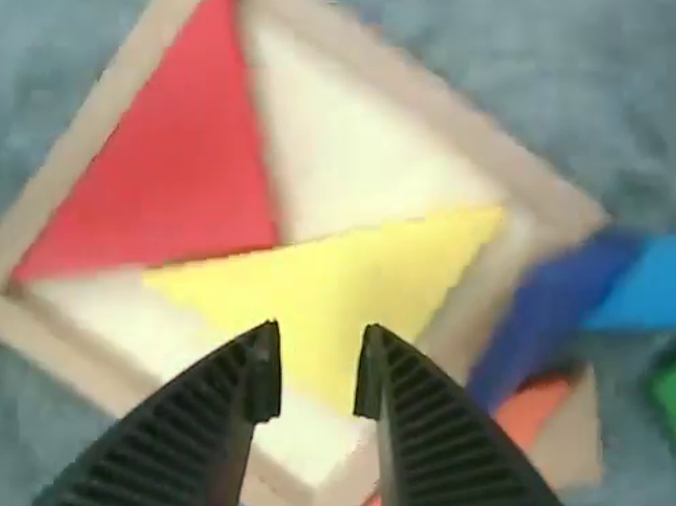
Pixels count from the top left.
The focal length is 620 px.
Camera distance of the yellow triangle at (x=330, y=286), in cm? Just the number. 16.7
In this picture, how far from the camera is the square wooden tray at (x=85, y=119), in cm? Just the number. 15.6
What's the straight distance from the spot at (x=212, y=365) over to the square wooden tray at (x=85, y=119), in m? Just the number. 0.084
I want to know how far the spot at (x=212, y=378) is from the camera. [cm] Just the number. 10.5
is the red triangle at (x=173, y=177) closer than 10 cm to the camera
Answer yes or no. No.
